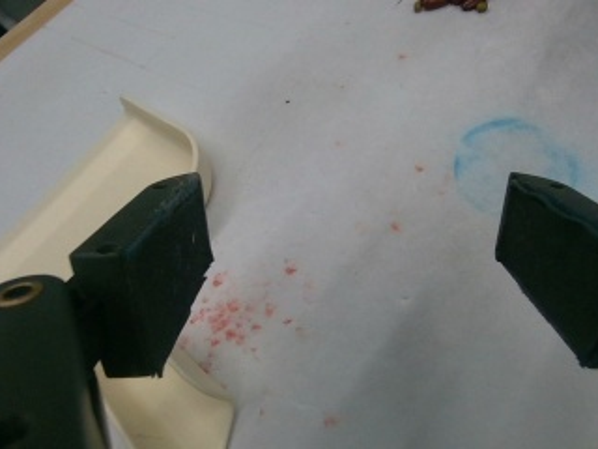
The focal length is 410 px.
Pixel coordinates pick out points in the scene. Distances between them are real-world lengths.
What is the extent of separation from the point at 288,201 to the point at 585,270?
12.6 cm

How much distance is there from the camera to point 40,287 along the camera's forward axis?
7.6cm

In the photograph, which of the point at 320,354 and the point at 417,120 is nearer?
the point at 320,354

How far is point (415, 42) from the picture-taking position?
0.20 meters

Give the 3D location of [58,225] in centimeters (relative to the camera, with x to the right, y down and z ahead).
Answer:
(-12.4, 0.0, 22.0)

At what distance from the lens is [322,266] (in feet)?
0.53

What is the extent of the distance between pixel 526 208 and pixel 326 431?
0.09 meters

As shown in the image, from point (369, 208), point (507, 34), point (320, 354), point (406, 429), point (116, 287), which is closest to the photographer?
point (116, 287)

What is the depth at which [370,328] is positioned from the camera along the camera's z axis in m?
0.14

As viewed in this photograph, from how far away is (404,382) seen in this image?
131mm

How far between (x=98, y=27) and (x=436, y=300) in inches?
12.96

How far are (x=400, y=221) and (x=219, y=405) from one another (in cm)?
9.6

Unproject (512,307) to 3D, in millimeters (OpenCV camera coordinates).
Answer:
(72, 28, 130)

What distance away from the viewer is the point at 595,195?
138mm

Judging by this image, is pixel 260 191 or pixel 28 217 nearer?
pixel 260 191

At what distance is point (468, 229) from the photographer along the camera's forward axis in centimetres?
14.8

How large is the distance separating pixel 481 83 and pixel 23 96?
312 mm

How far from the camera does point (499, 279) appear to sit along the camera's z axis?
13.6 cm

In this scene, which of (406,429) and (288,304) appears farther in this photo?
(288,304)

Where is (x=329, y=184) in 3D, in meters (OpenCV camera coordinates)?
(0.014, -0.018, 0.179)

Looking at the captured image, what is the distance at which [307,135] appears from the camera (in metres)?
0.20

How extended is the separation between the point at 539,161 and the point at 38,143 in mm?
287

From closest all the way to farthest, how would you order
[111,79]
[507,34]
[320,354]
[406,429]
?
[406,429], [320,354], [507,34], [111,79]
